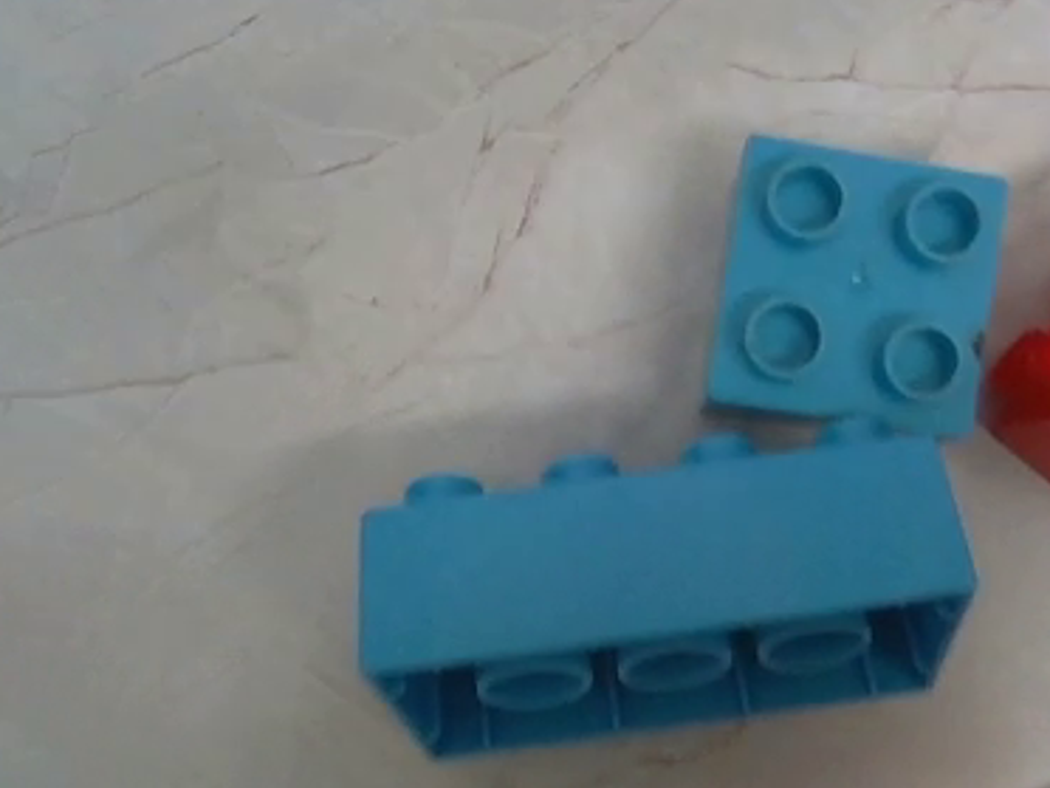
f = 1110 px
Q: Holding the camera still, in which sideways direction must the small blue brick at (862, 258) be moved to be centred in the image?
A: left
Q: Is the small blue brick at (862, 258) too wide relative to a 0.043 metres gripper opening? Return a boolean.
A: false
